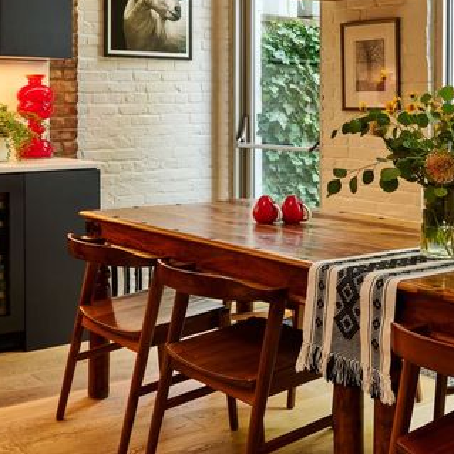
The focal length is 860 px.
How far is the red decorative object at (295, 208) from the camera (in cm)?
336.5
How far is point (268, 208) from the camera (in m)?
3.361
